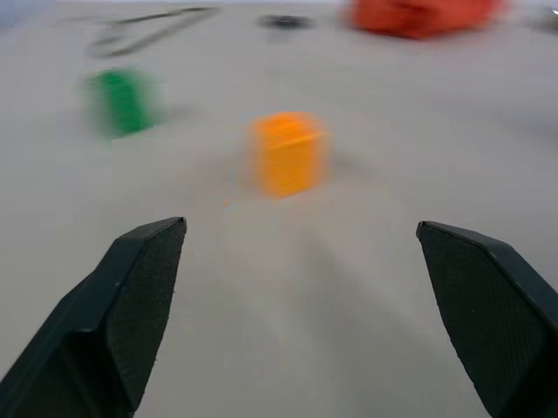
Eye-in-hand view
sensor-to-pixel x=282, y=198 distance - 8.3 inches
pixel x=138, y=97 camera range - 10.3 inches
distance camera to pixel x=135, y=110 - 10.4 inches
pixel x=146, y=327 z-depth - 2.8 inches
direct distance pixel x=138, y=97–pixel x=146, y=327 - 9.3 inches
